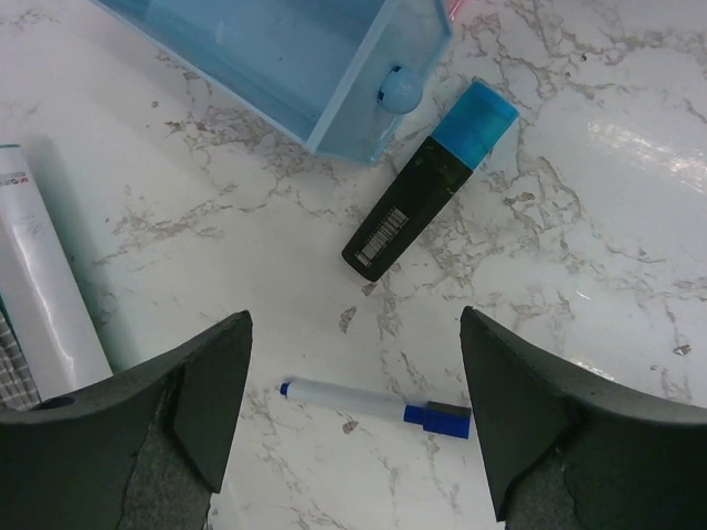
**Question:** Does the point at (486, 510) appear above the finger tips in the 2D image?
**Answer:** no

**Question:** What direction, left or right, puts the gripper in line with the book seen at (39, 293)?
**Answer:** left

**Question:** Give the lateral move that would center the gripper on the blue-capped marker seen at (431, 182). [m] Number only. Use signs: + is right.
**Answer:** 0.035

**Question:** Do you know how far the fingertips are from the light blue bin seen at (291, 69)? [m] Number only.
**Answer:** 0.151

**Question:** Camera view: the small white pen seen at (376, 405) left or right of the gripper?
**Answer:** right

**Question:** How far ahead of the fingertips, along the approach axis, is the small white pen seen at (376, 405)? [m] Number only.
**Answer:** 0.010

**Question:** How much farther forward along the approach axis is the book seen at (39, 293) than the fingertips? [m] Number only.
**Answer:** 0.063

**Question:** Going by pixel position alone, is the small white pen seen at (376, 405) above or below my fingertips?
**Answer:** below

